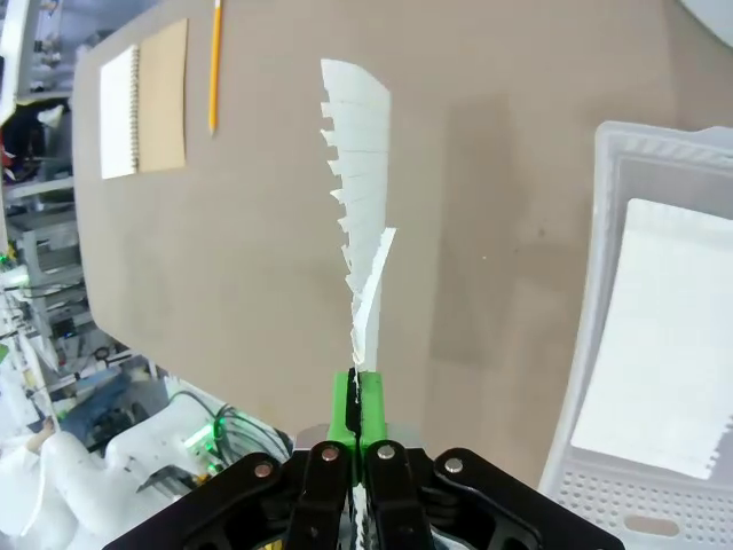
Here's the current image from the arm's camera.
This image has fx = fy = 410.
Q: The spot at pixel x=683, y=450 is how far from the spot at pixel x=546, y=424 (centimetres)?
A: Somewhere around 12.9 centimetres.
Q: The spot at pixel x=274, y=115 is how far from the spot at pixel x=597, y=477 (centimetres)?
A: Somewhere around 46.0 centimetres.
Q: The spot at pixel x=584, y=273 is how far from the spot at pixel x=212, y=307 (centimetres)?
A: Somewhere around 44.4 centimetres.
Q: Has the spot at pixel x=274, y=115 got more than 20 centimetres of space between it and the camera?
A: Yes.
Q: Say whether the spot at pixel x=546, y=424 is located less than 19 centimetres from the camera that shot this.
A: No.
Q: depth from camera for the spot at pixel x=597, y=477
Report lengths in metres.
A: Close to 0.295 metres.
